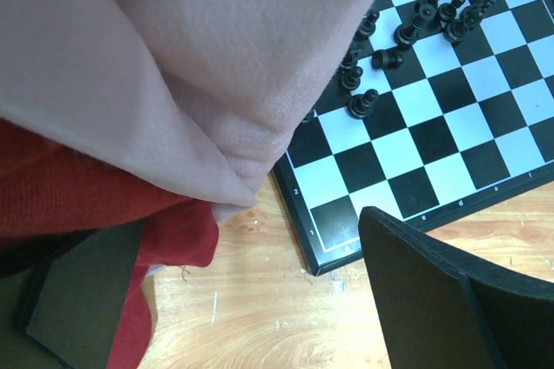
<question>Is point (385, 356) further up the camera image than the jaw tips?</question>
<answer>no</answer>
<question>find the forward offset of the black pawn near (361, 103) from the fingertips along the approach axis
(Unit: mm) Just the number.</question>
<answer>132</answer>
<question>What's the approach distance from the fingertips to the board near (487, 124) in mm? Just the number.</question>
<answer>134</answer>
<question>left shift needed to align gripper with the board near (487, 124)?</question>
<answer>no</answer>
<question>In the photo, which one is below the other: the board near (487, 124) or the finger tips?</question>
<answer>the finger tips</answer>
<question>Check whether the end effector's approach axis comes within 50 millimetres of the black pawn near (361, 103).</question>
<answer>no</answer>
